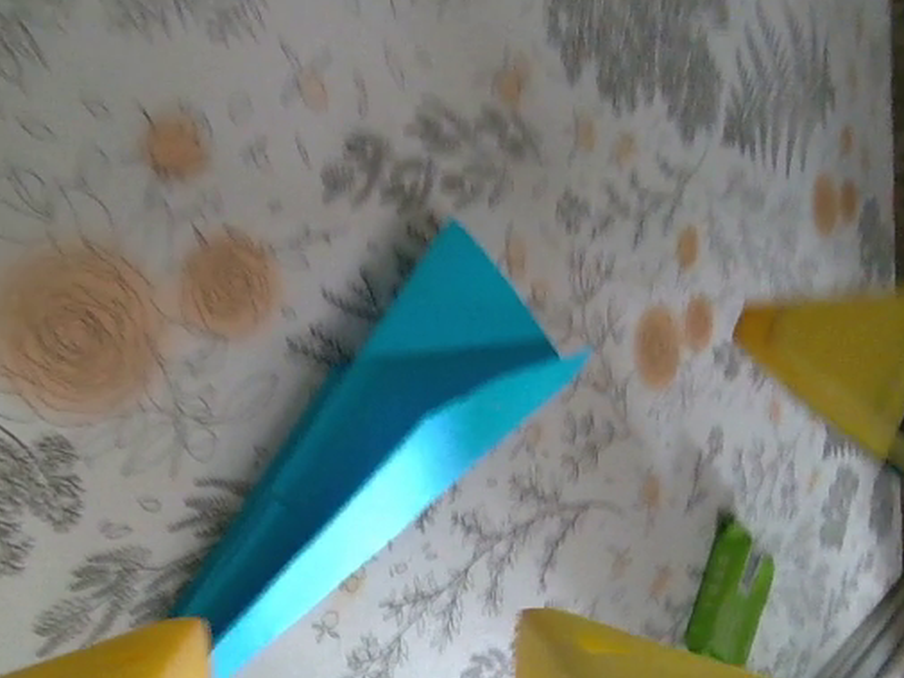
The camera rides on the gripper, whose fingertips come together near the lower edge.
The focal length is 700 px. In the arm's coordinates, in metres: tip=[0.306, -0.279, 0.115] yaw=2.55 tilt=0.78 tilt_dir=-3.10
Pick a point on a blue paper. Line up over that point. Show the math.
Blue paper: at (457, 365)
Going straight down, the gripper lands at: (107, 529)
Offset right in the picture ≈ 0.102 m
Offset up in the picture ≈ 0.041 m
Picture right, in the arm's axes = (cos(yaw), sin(yaw)) = (cos(2.55), sin(2.55)) = (-0.830, 0.558)
Picture up, in the arm's axes = (-sin(yaw), cos(yaw)) = (-0.558, -0.830)
Move = offset right × picture right + offset up × picture up = 0.102 × (-0.830, 0.558) + 0.041 × (-0.558, -0.830) = (-0.108, 0.023) m
Goal = tip + move = (0.306, -0.279) + (-0.108, 0.023) = (0.198, -0.256) m
Distance to move = √((-0.108)² + 0.023²) = 0.110 m
Already lined up (within 0.02 m)? 0.110 ≥ 0.02, so no
